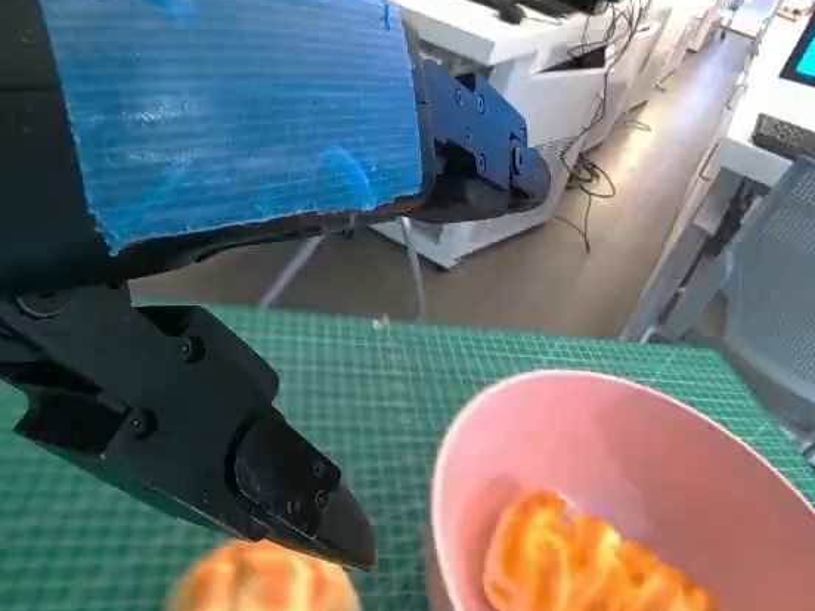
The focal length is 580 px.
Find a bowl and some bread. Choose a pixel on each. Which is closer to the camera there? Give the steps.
Bowl: at (637, 459), depth ≈ 32.7 cm
Bread: at (250, 592), depth ≈ 22.7 cm
Compare the depths: 22.7 < 32.7
Closer: bread
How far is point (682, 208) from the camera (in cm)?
290.9
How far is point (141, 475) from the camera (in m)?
0.074
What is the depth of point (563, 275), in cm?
206.8
